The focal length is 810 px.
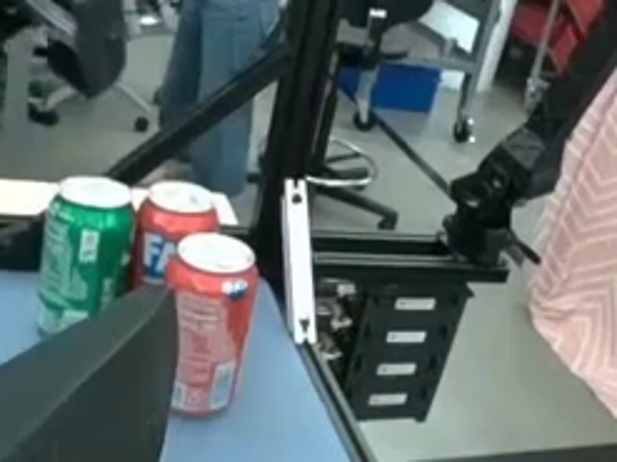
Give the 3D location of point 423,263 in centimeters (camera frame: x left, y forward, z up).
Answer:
(-12.2, 85.7, -3.3)

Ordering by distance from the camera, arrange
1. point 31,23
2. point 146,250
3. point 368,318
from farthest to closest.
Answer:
point 368,318 > point 146,250 > point 31,23

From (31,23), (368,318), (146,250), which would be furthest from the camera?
(368,318)

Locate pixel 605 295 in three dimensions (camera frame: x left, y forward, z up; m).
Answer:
(-0.871, 2.355, -0.188)

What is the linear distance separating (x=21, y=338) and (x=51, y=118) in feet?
7.428

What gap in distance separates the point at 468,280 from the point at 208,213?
352 millimetres

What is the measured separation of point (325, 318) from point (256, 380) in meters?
0.210

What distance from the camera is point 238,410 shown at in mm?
626

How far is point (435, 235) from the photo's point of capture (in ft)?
2.970

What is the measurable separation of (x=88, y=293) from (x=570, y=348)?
213.0cm

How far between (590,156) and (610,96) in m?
0.193

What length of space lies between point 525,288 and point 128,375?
2814 mm

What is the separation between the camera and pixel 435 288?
867 mm

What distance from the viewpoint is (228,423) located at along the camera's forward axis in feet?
2.012

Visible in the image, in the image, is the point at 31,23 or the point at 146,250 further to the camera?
the point at 146,250

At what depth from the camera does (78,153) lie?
2.598m

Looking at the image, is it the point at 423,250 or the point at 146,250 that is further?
the point at 423,250

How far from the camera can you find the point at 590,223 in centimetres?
242.7

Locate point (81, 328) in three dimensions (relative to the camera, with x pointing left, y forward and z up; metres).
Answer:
(0.026, 0.093, -0.011)

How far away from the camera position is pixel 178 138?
714 millimetres

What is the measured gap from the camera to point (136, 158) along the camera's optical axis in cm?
70.5

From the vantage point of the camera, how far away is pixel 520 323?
106.47 inches
